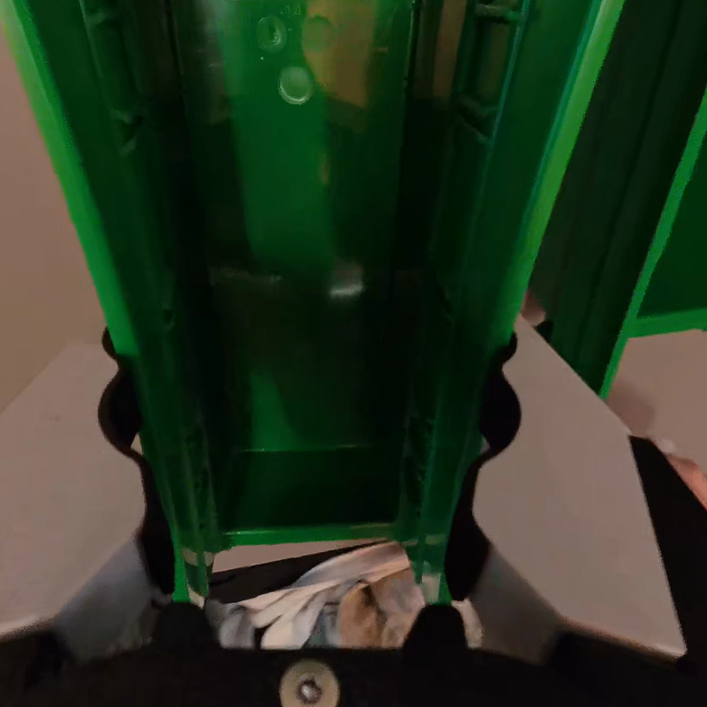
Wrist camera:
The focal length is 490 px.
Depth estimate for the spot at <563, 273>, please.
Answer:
Approximately 9.1 inches.
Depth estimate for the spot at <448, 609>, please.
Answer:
Approximately 2.4 inches.
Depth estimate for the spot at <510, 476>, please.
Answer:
Approximately 3.2 inches.
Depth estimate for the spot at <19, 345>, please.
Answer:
Approximately 10.4 inches.
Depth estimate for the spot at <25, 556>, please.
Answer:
Approximately 2.5 inches.
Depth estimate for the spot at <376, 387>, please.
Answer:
Approximately 8.5 inches.
